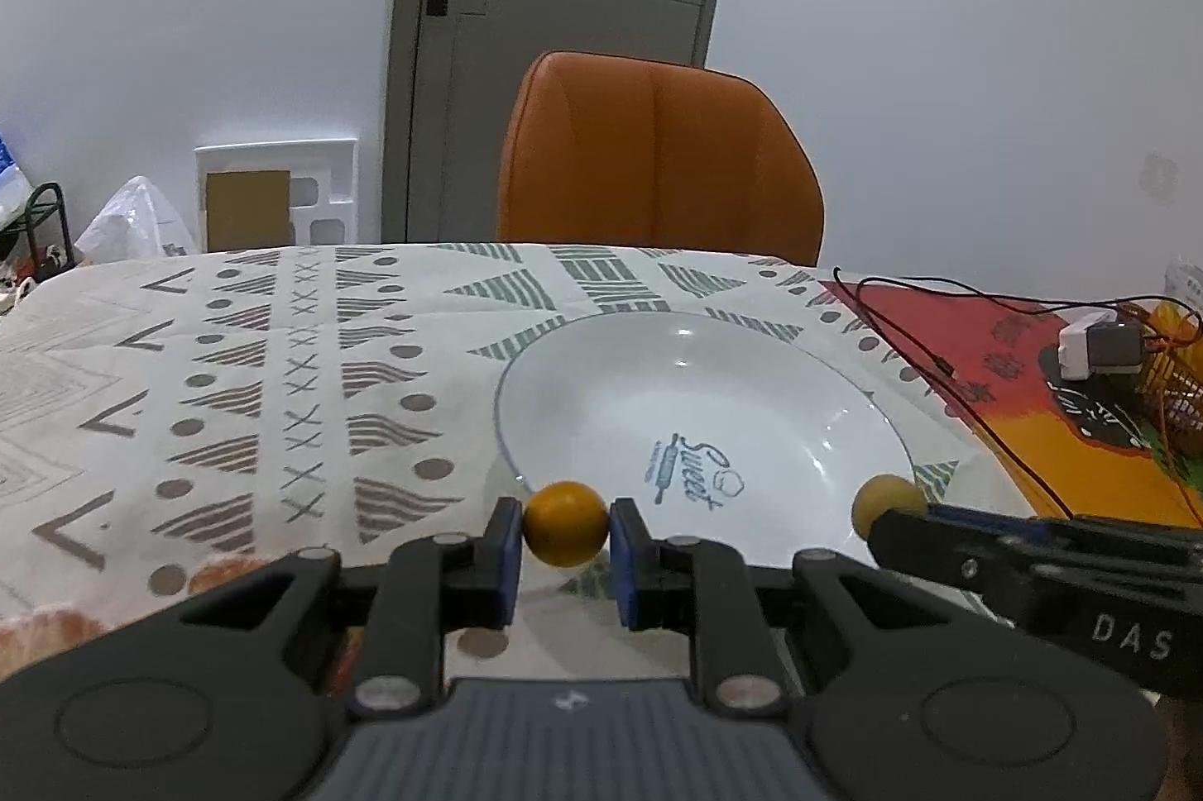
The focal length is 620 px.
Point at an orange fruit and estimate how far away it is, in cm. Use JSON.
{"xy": [564, 525], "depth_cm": 14.1}
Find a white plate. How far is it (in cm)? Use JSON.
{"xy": [739, 440], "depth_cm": 32.6}
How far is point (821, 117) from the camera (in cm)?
120.0
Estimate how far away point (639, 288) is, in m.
0.47
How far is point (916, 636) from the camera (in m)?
0.06
